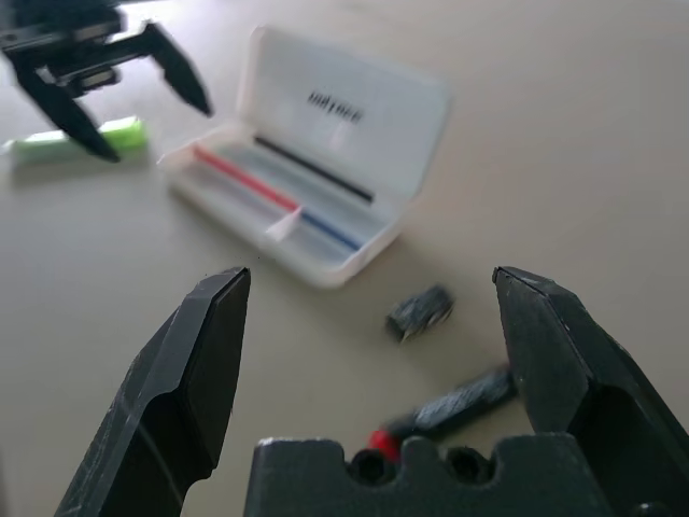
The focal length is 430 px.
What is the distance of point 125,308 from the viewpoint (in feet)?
0.849

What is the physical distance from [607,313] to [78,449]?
30.6 cm

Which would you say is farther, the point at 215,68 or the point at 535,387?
the point at 215,68

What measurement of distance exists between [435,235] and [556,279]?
87 mm

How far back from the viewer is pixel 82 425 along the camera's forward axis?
0.207 metres

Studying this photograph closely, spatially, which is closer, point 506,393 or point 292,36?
point 506,393

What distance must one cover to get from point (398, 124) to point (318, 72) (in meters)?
0.084

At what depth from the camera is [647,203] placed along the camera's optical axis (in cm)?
34.6

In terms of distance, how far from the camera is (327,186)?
354mm

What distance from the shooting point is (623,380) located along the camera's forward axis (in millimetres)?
75

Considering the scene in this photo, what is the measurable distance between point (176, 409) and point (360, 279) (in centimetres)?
21.4

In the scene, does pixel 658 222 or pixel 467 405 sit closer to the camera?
pixel 467 405

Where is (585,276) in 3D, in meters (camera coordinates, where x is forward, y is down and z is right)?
(0.287, 0.011, 0.169)

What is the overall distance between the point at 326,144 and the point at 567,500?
31.9 cm

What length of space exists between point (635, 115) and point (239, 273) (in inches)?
20.25

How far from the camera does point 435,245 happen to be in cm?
30.9

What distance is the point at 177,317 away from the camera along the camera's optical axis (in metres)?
0.092

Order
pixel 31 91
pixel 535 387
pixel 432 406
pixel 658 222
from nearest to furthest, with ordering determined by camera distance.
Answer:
pixel 535 387
pixel 432 406
pixel 31 91
pixel 658 222

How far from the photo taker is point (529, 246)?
0.308 meters

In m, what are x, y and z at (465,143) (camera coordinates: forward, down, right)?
(0.406, -0.111, 0.123)

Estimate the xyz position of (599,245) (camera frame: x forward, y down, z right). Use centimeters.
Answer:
(30.9, -1.1, 19.3)

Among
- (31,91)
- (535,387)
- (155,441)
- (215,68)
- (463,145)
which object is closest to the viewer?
(155,441)

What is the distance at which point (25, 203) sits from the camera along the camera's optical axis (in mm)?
329
